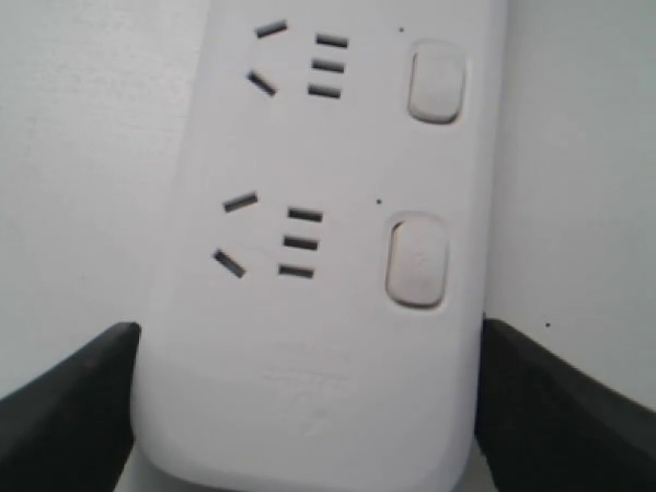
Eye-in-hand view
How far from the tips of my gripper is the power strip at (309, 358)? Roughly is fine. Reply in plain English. The gap between the jaw tips and the power strip at (309, 358) is about 0.02 m.
